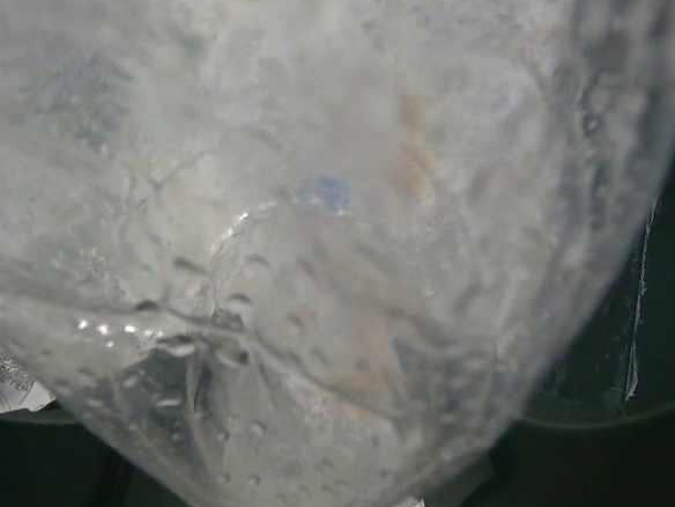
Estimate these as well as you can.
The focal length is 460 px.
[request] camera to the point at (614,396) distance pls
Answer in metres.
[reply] 0.307 metres.
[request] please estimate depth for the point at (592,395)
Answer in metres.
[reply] 0.306 metres.
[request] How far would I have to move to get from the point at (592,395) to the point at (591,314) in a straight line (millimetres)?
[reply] 54 millimetres.
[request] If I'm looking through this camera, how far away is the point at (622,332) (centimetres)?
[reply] 31.3 centimetres.
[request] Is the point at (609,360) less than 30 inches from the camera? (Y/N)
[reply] Y.
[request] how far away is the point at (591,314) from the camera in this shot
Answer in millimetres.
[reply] 310 millimetres.
